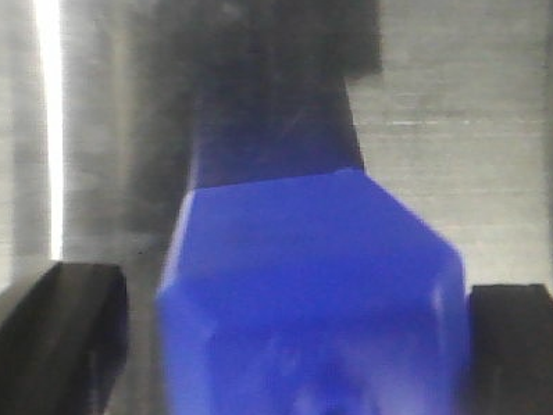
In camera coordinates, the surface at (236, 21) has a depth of 15 centimeters.
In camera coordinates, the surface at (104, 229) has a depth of 16 centimeters.
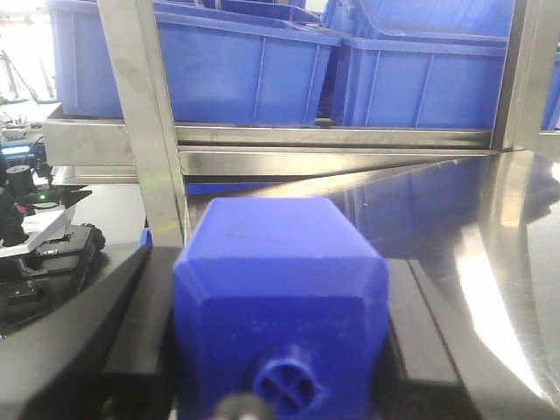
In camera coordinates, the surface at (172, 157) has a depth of 63 centimeters.
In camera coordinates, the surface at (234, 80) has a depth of 73 centimeters.
